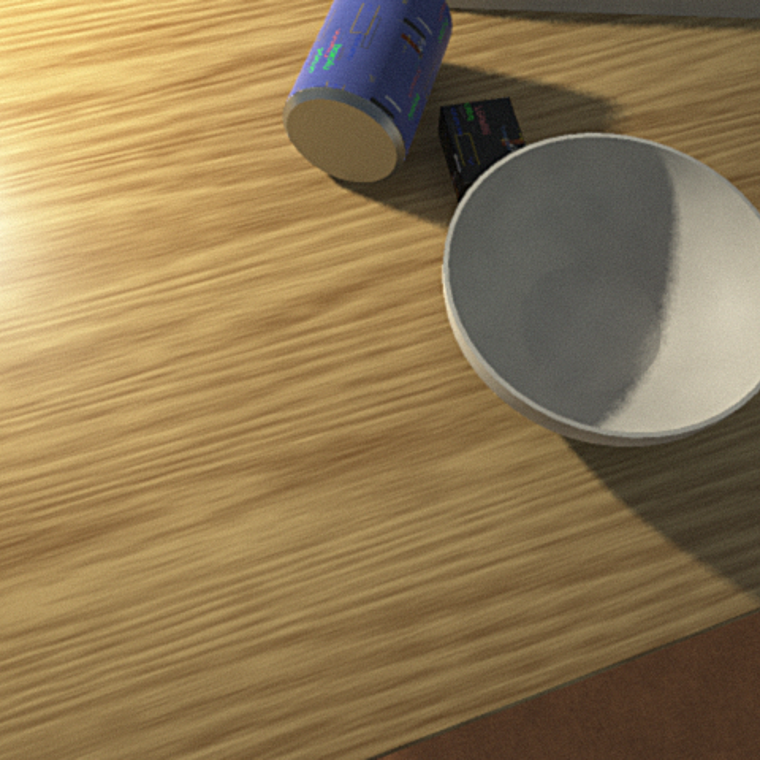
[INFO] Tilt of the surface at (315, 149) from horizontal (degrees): 90 degrees
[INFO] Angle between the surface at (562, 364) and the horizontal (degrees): 0 degrees
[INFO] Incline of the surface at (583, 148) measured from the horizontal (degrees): 85 degrees
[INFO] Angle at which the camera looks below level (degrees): 66 degrees
